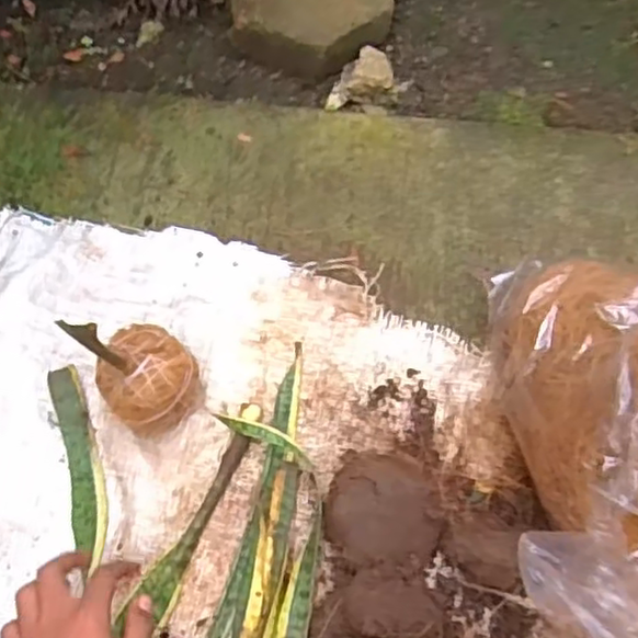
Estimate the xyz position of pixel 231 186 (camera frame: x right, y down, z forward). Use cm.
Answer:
(-9.6, -14.4, 81.6)

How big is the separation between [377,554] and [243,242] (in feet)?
1.144

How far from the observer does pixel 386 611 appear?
0.563 meters

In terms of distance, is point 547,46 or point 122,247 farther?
point 547,46

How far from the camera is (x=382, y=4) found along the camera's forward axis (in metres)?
0.905

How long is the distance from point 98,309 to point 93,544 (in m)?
0.232

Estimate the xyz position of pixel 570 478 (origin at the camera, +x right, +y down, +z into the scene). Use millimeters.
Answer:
(197, 126, 581)

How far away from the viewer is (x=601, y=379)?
577 millimetres

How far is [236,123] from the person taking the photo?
858mm

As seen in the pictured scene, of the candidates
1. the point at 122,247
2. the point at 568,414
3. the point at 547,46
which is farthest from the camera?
the point at 547,46

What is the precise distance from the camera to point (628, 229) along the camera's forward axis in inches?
31.50

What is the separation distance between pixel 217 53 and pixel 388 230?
349 mm

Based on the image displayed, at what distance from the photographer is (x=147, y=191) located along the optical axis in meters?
0.811

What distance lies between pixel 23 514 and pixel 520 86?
29.07 inches

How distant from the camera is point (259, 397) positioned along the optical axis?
0.699 m

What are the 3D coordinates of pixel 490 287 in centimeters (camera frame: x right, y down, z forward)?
(15.5, -2.7, 68.2)

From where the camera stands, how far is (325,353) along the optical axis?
2.371 feet

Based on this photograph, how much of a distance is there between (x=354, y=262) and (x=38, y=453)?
14.21 inches

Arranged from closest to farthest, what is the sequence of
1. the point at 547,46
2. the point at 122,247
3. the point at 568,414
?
the point at 568,414 → the point at 122,247 → the point at 547,46

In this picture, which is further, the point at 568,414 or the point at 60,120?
the point at 60,120

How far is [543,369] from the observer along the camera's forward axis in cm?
62.2

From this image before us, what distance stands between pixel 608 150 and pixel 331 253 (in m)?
0.329

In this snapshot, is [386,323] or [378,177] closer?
[386,323]
